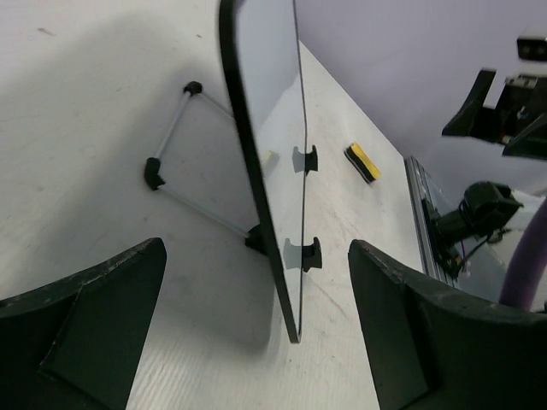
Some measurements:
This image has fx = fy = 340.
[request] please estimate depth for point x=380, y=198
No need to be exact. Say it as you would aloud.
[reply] Fifty-eight centimetres.
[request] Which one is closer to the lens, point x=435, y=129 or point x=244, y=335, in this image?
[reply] Point x=244, y=335.
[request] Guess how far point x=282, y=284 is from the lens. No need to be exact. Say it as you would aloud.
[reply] Eighteen centimetres.
